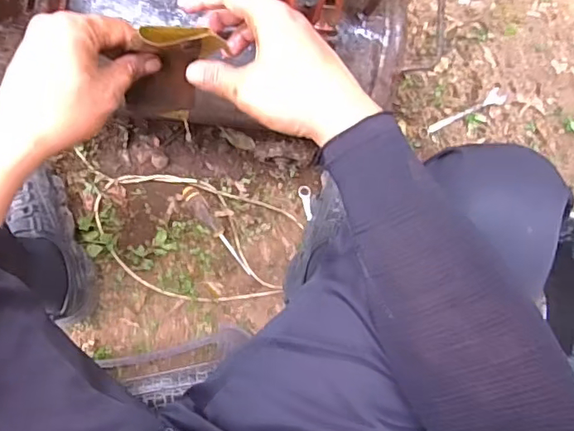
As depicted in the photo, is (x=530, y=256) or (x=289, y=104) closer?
(x=289, y=104)

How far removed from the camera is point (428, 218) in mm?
343

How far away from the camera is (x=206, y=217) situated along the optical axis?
2.844 feet

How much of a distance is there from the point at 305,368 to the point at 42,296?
429mm

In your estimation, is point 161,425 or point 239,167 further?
point 239,167

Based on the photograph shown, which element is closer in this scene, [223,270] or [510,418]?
[510,418]

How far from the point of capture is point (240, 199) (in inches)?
34.96

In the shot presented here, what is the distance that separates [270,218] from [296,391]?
0.498m

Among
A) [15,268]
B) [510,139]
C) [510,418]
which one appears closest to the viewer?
[510,418]

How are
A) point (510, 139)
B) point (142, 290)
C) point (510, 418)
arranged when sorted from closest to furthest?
point (510, 418), point (142, 290), point (510, 139)

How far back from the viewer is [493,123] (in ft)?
3.193

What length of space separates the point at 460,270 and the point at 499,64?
2.576 feet

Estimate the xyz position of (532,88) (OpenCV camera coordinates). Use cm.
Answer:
(45.2, -23.5, 98.8)

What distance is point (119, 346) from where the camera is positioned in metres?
0.826

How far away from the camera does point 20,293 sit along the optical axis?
1.423 feet

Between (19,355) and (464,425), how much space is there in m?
0.340

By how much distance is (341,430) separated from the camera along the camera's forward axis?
1.304ft

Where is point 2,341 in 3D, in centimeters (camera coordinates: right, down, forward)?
(-23.1, 10.3, 40.2)

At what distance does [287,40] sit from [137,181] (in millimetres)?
570

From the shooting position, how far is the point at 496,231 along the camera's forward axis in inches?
15.33

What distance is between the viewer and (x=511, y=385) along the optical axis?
12.18 inches

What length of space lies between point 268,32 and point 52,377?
327mm

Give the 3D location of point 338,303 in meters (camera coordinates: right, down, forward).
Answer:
(0.041, 0.072, 0.423)
